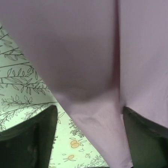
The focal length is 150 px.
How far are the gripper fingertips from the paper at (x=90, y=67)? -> 0.042 metres
